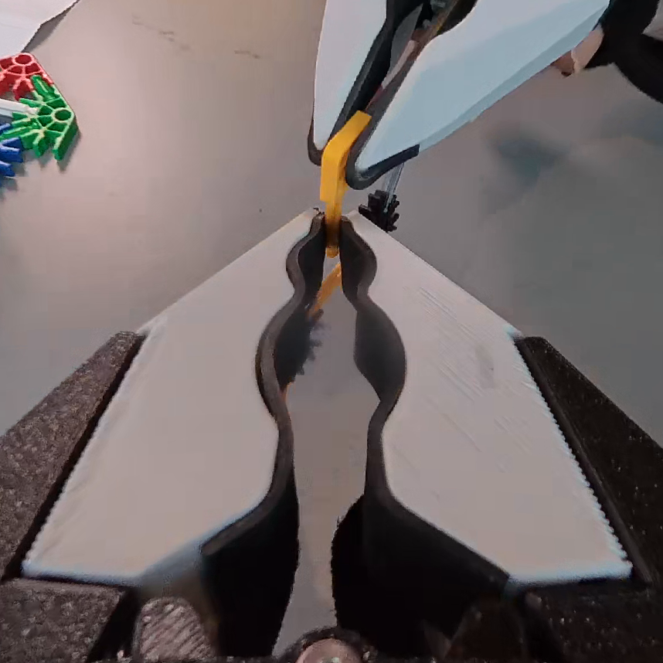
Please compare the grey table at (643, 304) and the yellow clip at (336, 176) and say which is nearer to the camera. the yellow clip
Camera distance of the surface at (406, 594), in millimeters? 78 millimeters
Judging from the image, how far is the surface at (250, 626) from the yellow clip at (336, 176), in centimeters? 12.2 centimeters
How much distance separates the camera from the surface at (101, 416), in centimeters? 8.4 centimeters
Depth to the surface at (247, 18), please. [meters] 0.295 meters
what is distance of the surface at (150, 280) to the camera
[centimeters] 22.2 centimeters
